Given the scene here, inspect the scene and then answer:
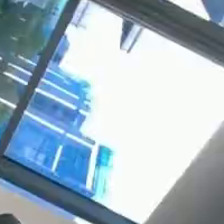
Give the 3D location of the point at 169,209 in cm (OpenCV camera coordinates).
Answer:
(36.7, 65.2, 339.0)

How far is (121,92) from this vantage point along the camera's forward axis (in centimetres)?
324.3

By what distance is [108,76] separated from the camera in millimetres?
3211

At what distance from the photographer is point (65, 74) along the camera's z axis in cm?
322.9

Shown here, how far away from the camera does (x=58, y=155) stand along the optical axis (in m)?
3.447

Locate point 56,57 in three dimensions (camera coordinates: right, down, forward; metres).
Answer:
(-0.369, -0.356, 3.183)

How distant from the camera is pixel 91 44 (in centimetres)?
313.6

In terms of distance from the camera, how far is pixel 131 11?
2.999 metres

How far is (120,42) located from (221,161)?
98.1cm

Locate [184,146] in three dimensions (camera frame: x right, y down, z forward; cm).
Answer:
(44.9, 22.5, 333.5)

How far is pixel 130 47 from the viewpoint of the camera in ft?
10.252

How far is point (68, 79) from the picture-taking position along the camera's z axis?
3.236 meters

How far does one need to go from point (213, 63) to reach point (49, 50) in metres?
0.999

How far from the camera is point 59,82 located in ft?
10.656

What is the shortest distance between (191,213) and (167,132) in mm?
569
